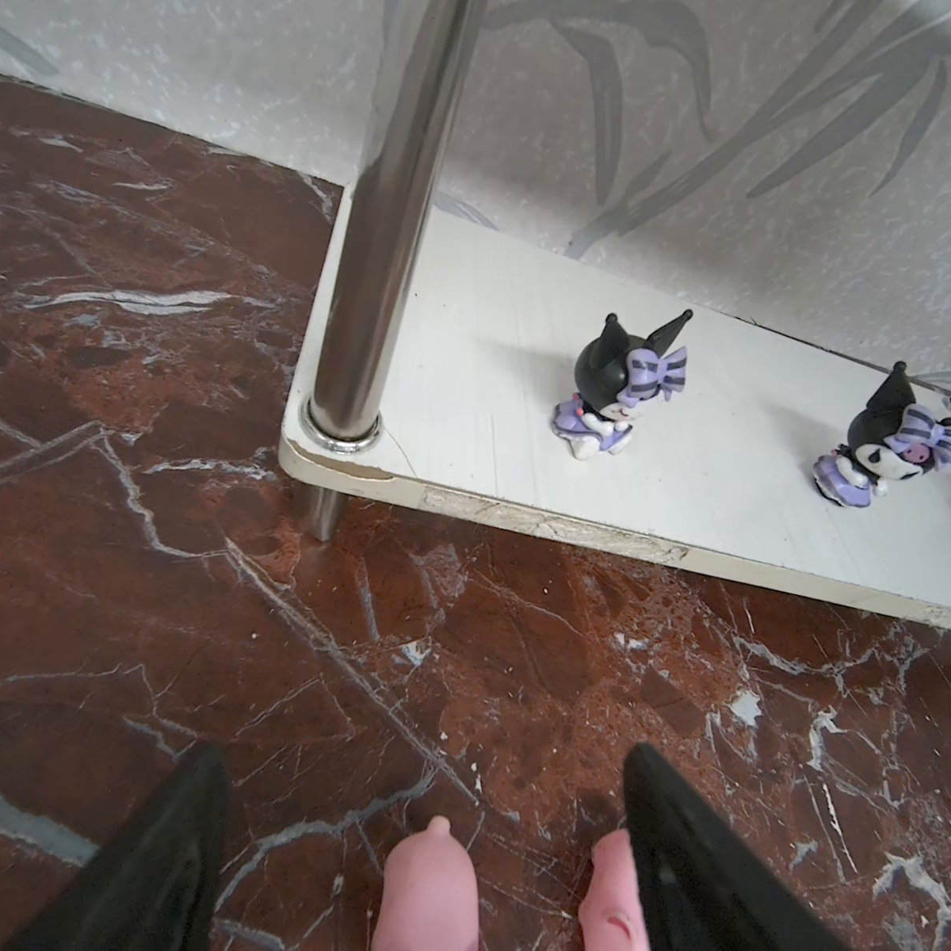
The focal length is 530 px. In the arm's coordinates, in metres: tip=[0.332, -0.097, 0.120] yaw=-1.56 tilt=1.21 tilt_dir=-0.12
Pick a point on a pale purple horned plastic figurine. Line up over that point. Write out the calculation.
Pale purple horned plastic figurine: pixel (903, 444)
Where the gripper would land: (315, 870)
Error right in the picture ≈ 0.225 m
Error up in the picture ≈ 0.141 m
Picture right, in the arm's axes = (cos(yaw), sin(yaw)) = (cos(-1.56), sin(-1.56)) = (0.011, -1.000)
Picture up, in the arm's axes = (-sin(yaw), cos(yaw)) = (1.000, 0.011)
Move = error right * picture right + error up * picture up = 0.225 * (0.011, -1.000) + 0.141 * (1.000, 0.011) = (0.143, -0.223) m
Goal = tip + move = (0.332, -0.097) + (0.143, -0.223) = (0.475, -0.320) m
Length of the move = sqrt(0.143^2 + (-0.223)^2) = 0.265 m
Lined up before the move (within 0.02 m)? 0.265 >= 0.02, so no
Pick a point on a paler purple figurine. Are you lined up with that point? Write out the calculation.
Paler purple figurine: pixel (628, 368)
Where the gripper would land: (315, 870)
Error right in the picture ≈ 0.077 m
Error up in the picture ≈ 0.132 m
Picture right, in the arm's axes = (cos(yaw), sin(yaw)) = (cos(-1.56), sin(-1.56)) = (0.011, -1.000)
Picture up, in the arm's axes = (-sin(yaw), cos(yaw)) = (1.000, 0.011)
Move = error right * picture right + error up * picture up = 0.077 * (0.011, -1.000) + 0.132 * (1.000, 0.011) = (0.133, -0.076) m
Goal = tip + move = (0.332, -0.097) + (0.133, -0.076) = (0.465, -0.173) m
Length of the move = sqrt(0.133^2 + (-0.076)^2) = 0.153 m
Lined up (within 0.02 m)? 0.153 >= 0.02, so no
